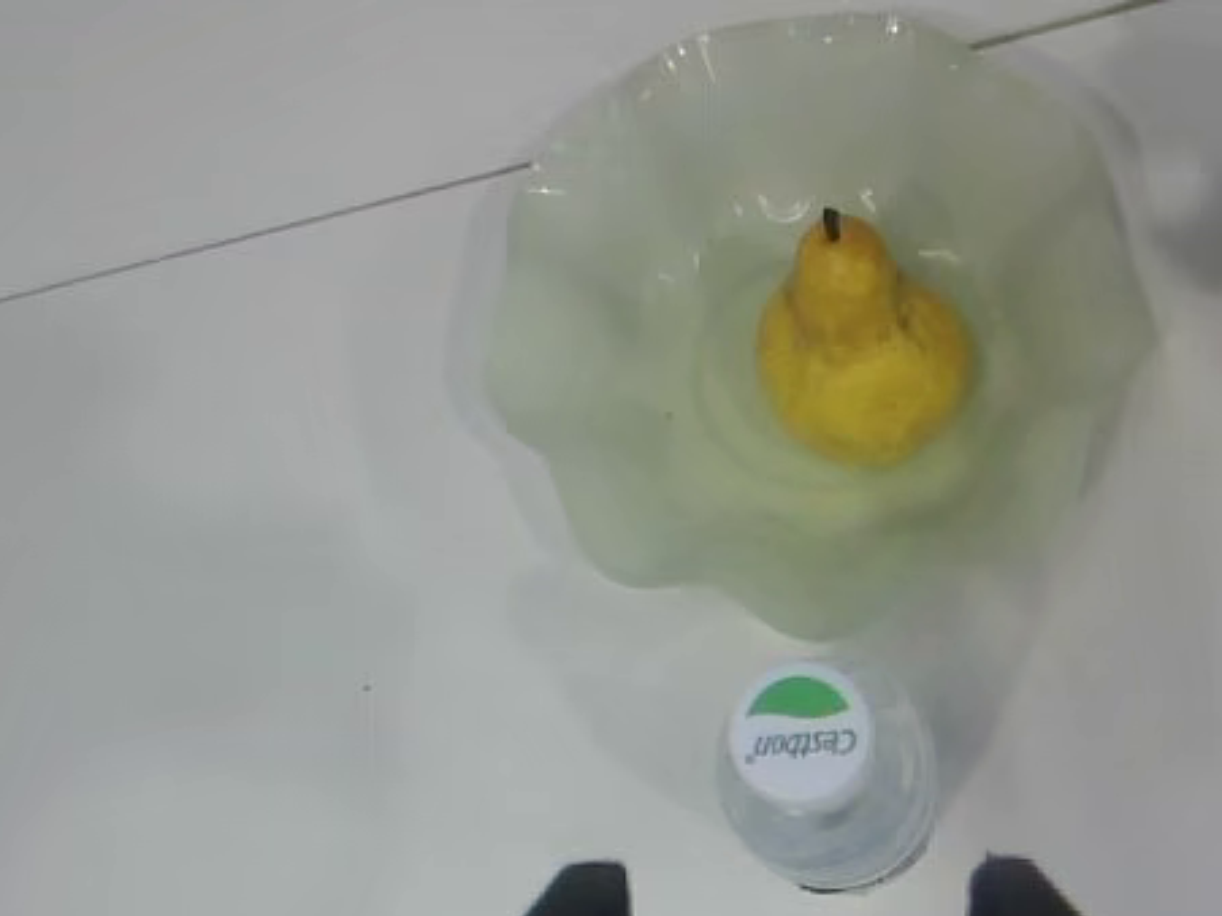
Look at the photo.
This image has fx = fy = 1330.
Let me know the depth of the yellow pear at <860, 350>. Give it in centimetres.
About 42.1 centimetres.
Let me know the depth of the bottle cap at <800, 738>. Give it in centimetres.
About 28.3 centimetres.
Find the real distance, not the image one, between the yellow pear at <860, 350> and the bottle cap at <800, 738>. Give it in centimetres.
About 17.7 centimetres.
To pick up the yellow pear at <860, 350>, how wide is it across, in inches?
About 2.8 inches.
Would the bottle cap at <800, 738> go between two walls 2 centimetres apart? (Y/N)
N.
